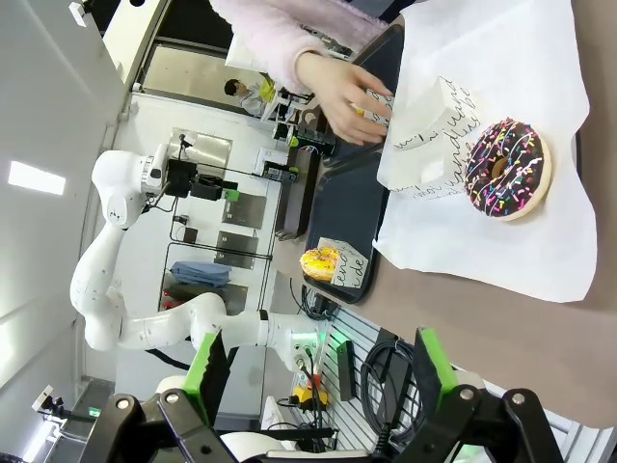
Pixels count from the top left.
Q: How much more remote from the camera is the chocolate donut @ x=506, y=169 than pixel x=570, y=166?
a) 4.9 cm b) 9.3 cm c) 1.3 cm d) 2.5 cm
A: a) 4.9 cm
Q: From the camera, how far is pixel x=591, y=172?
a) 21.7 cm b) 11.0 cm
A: a) 21.7 cm
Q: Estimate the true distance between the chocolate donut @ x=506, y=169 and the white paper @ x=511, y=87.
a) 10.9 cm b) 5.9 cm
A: a) 10.9 cm
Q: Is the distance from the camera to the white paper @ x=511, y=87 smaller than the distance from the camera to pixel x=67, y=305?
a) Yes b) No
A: a) Yes
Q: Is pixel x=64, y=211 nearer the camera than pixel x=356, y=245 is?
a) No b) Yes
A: a) No
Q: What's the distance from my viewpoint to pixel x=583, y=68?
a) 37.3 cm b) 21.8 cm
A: b) 21.8 cm
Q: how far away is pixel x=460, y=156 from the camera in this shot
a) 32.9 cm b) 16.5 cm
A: a) 32.9 cm
